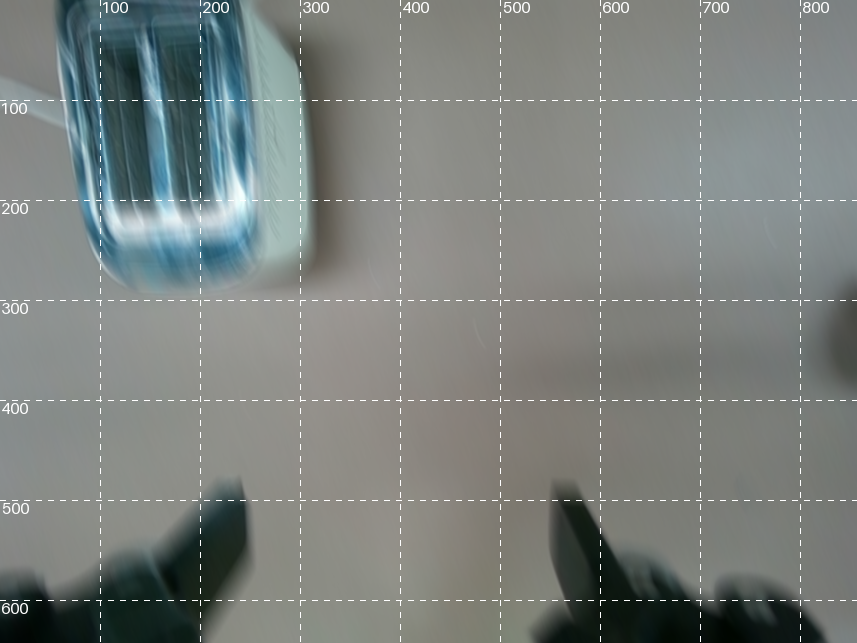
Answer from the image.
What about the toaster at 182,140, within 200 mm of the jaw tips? no
